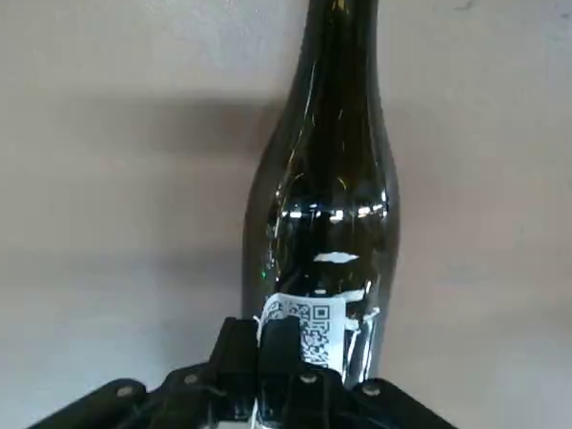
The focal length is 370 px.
As for the point at <569, 90> and the point at <305, 41>, the farther away is the point at <569, 90>.
The distance from the camera to the point at <155, 198> is 22.9 centimeters.
The point at <4, 414> is at a depth of 28.3 centimeters.
Comparing how far the bottle located at <326, 207> and the point at <126, 300> are from the camera, the nearer is the bottle located at <326, 207>.
The distance of the bottle located at <326, 207> from the point at <155, 198> is about 11.4 centimeters.
The point at <368, 105> appears at a camera distance of 18.5 centimeters.
The point at <168, 81> appears at a camera distance of 20.5 centimeters.
The real-world distance between the point at <168, 81> and the point at <305, 41> is approximately 7.8 centimeters.
